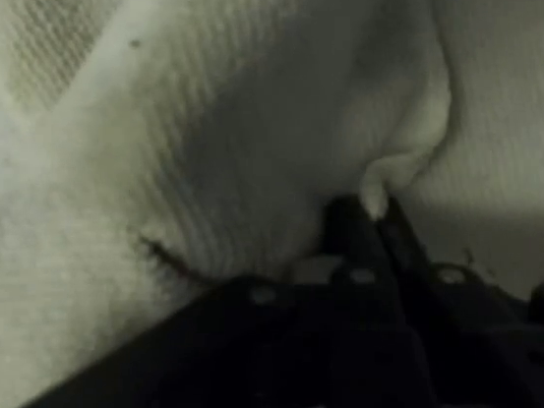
Relative to the camera, the spot at pixel [204, 153] sits at a depth of 14 centimeters.
The spot at pixel [154, 275] is at a depth of 14 centimeters.
Relative to the camera, the spot at pixel [359, 164] sits at a depth of 16 centimeters.
The camera depth at the spot at pixel [36, 321] is 14 centimeters.
The distance from the camera to the spot at pixel [381, 250] is 14 centimeters.
